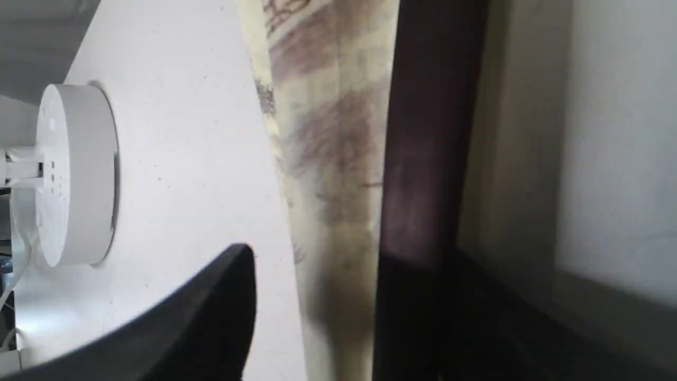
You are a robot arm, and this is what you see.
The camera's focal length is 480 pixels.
Tell me how far into the scene point [149, 232] sits, measured from the camera. Measure in m.
0.289 m.

Tell me how far into the scene point [574, 253] sits, measured from the camera. Measure in m.
0.098 m.

Tell me how far into the scene point [520, 44] sits, measured from the camera. Measure in m.
0.106 m.

Tell me how far into the scene point [496, 179] sits, measured from the camera. Measure in m.
0.111 m.

Tell me how far into the scene point [388, 32] sits, measured from the camera. Measure in m.
0.122 m.

